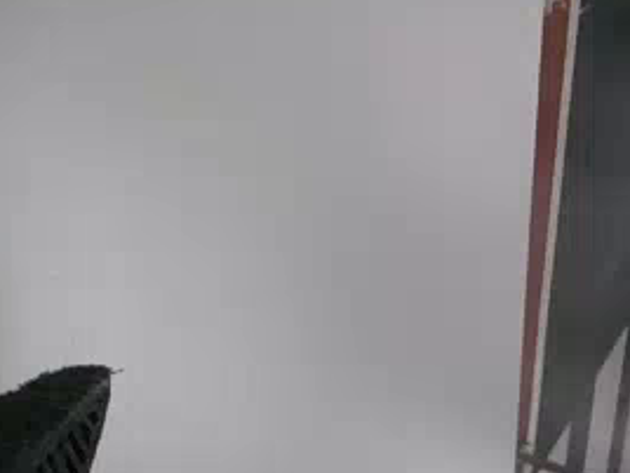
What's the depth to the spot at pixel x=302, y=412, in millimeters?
About 431 millimeters.
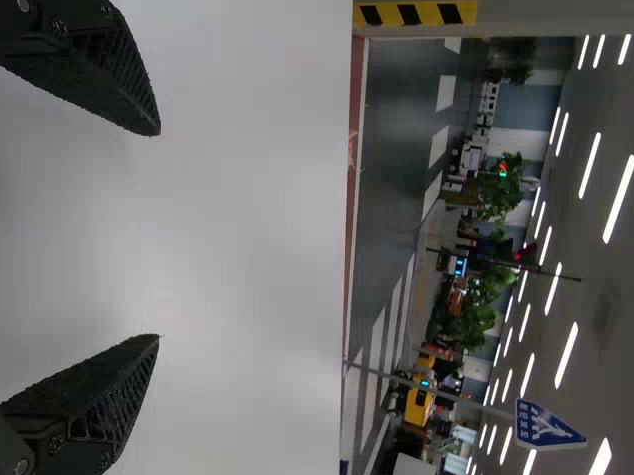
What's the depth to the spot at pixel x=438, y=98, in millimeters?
About 6271 millimeters.
